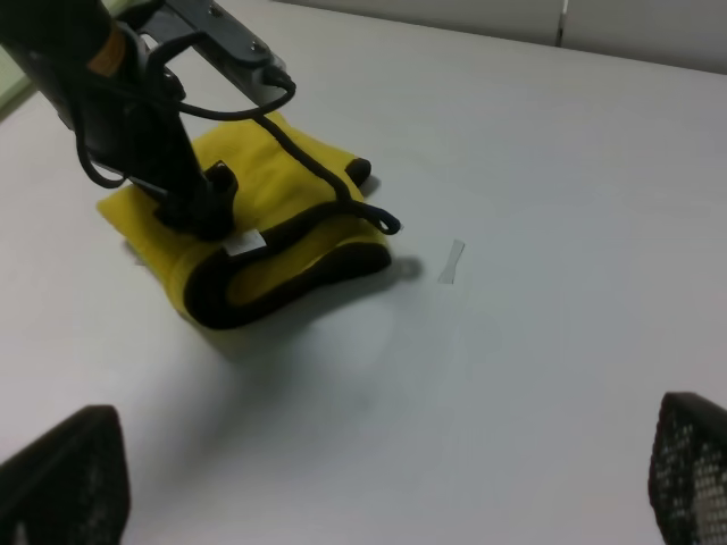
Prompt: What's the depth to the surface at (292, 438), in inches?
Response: 16.4in

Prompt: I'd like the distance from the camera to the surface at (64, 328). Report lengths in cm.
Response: 47.9cm

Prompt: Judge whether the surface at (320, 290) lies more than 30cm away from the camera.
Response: yes

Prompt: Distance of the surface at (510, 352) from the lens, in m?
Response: 0.452m

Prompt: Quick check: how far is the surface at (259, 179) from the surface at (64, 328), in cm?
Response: 17.5cm

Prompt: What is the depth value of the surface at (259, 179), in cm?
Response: 53.2cm

